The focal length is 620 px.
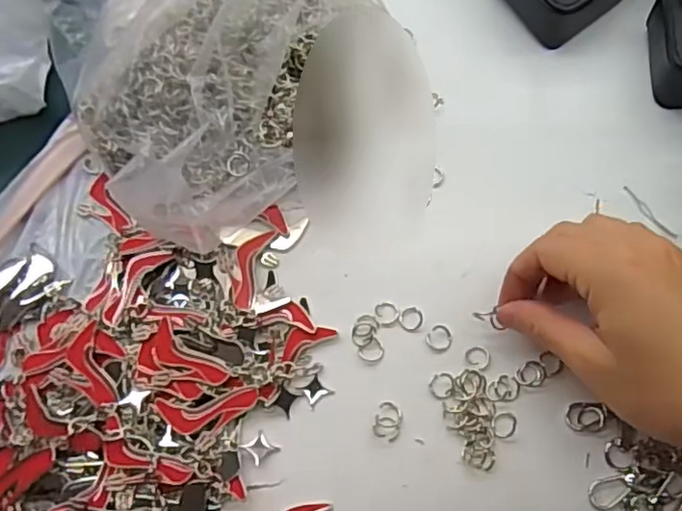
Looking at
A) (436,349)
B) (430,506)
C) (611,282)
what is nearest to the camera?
(611,282)

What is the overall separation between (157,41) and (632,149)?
0.27 metres

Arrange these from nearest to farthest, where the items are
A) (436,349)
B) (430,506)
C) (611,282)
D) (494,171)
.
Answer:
(611,282), (430,506), (436,349), (494,171)

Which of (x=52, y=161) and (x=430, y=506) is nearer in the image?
(x=430, y=506)

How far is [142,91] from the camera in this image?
361mm

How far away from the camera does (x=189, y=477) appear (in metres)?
0.30

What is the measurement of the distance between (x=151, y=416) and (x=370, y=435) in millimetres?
104

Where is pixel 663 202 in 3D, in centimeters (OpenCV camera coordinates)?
(18.0, -3.0, 32.4)

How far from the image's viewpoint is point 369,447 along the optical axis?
295mm

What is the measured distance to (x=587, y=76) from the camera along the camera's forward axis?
1.194ft

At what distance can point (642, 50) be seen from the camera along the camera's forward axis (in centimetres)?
36.0

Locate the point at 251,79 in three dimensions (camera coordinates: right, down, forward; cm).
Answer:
(-4.8, -9.8, 36.2)

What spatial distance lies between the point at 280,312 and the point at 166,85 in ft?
0.46

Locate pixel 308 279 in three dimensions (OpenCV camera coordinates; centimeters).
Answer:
(-1.6, 1.3, 33.2)

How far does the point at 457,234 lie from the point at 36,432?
0.23 meters

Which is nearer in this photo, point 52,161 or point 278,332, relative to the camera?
point 278,332

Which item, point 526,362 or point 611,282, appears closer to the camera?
point 611,282

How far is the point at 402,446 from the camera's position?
294 mm

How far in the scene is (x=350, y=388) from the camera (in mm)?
309

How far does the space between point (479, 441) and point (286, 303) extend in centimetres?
11.9

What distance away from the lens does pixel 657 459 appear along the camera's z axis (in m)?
0.27

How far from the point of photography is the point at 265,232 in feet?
1.13

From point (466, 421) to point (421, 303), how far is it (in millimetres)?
65
